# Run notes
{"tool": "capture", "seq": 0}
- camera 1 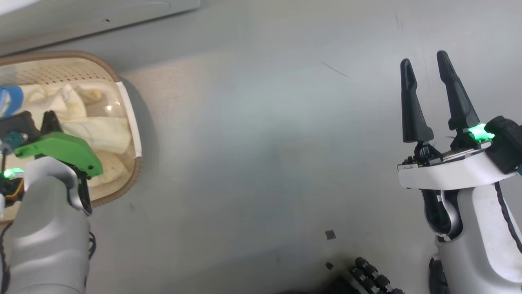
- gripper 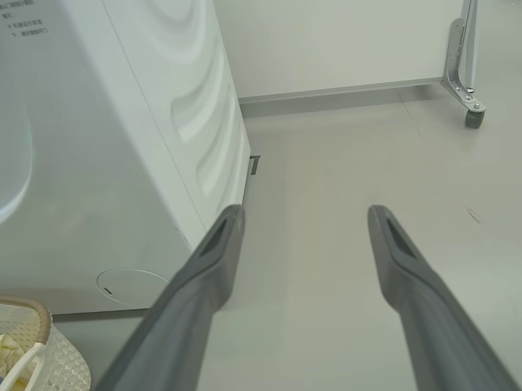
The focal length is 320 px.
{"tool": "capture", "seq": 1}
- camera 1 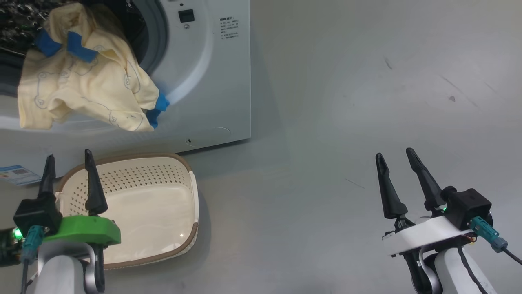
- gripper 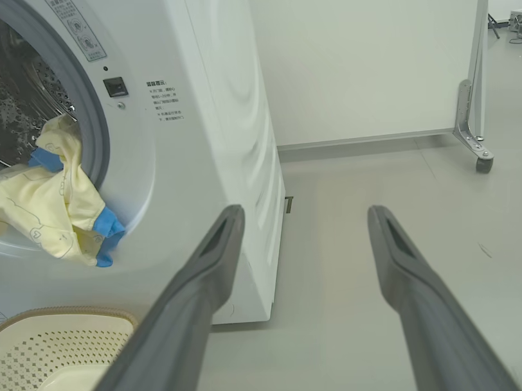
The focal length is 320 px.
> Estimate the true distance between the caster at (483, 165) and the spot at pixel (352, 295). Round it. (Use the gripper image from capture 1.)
52 centimeters.
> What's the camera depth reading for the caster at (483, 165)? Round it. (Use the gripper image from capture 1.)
74 centimeters.
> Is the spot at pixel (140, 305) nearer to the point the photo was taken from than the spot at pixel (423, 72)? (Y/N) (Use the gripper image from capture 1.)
Y.
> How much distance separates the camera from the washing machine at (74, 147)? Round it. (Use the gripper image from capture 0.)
28 centimeters.
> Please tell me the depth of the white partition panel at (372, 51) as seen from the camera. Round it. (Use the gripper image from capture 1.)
77 centimeters.
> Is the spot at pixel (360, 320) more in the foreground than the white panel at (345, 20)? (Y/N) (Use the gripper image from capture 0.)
Y.
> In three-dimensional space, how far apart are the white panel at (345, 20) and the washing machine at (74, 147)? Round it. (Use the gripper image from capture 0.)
65 centimeters.
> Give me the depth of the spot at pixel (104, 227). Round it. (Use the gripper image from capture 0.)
33 centimeters.
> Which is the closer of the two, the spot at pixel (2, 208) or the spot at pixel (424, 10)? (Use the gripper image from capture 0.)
The spot at pixel (2, 208).
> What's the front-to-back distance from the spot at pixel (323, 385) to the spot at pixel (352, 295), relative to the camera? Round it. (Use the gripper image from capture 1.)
12 centimeters.
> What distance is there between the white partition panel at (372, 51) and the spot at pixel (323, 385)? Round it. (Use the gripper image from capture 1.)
74 centimeters.
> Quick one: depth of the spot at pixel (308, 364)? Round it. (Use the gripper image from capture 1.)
44 centimeters.
